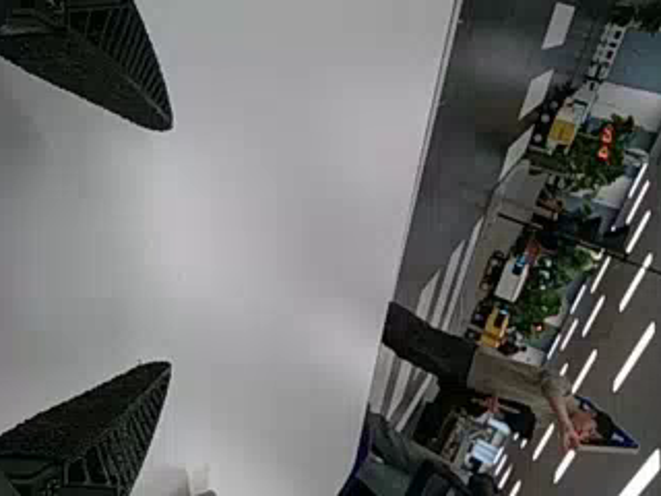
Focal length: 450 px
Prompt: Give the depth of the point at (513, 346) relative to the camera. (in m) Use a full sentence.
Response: Judging by eye, the point at (513, 346) is 8.75 m from the camera.

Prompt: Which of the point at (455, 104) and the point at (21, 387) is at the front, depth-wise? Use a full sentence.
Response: Of the point at (455, 104) and the point at (21, 387), the lower depth value goes to the point at (21, 387).

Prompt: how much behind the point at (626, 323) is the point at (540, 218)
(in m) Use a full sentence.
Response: Behind the point at (626, 323), at a greater camera distance, sits the point at (540, 218), by 1.31 m.

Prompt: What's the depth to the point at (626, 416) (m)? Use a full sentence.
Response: Looking through the camera, the point at (626, 416) is about 5.32 m away.

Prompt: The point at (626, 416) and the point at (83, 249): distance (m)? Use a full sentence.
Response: The vector from the point at (626, 416) to the point at (83, 249) has a length of 6.68 m.

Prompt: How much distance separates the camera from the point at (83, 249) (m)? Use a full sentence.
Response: The distance between the lens and the point at (83, 249) is 0.22 m.

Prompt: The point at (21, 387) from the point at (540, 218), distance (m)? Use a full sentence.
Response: From the point at (21, 387) to the point at (540, 218) it is 8.83 m.

